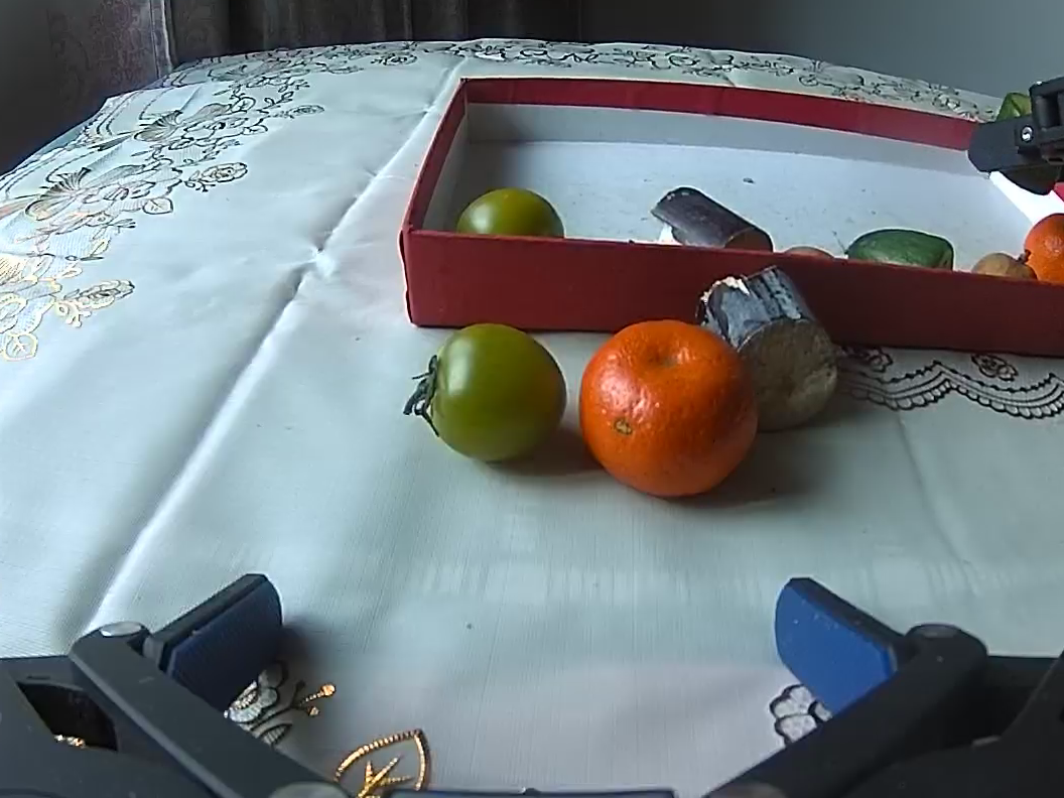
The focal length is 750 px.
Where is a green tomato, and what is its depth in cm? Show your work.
Location: (495, 393)
Edges: (497, 324), (497, 462)
Size in the image = 462 − 324 = 138 px
Actual size ≈ 3.4 cm
Distance from the camera = focal length × actual size ÷ size in the image = 750 × 3.4 ÷ 138 = 18.5 cm
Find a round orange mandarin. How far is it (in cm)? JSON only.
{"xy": [667, 407], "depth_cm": 17.0}
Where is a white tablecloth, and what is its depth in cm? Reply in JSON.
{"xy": [247, 473], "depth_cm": 18.9}
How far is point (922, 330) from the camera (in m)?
0.23
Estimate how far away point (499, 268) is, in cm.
22.5
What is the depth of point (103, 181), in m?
0.37
